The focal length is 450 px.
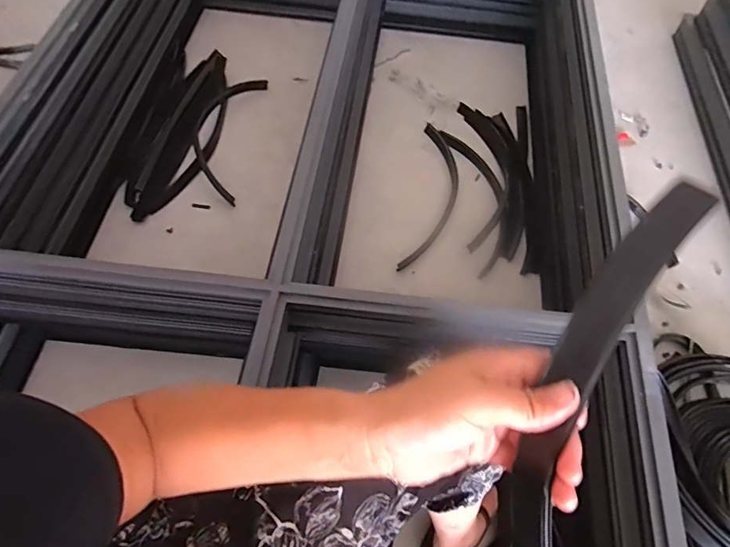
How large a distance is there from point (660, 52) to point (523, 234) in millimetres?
1017

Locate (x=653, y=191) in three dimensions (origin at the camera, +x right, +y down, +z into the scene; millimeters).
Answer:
(844, -236, 1257)

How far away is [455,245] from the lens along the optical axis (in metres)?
1.128

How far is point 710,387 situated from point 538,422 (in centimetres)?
98.5

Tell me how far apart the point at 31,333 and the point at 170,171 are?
50.7 centimetres

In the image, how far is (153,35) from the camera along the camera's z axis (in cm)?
133.4

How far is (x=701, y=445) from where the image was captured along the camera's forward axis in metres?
0.812

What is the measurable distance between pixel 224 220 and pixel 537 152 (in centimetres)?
86.3

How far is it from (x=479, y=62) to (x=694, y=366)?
3.643 ft

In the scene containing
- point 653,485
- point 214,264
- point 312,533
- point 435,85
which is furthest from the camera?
point 435,85

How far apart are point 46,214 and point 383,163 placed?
750 mm

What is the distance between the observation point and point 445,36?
153.8 centimetres

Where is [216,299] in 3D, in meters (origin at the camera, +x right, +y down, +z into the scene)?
(-0.245, 0.046, 0.776)

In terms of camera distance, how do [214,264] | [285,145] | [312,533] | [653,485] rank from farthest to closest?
1. [285,145]
2. [214,264]
3. [653,485]
4. [312,533]

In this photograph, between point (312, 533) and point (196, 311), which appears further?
point (196, 311)

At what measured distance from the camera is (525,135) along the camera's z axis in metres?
1.320

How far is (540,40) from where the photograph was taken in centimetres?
140.4

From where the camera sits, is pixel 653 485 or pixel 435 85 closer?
pixel 653 485

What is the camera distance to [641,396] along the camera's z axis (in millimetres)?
635

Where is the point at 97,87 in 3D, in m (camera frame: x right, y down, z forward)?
(-0.620, -0.432, 1.146)

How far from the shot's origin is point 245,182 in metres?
1.204

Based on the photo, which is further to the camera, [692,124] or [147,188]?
[692,124]

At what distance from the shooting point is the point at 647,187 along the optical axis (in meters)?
1.268
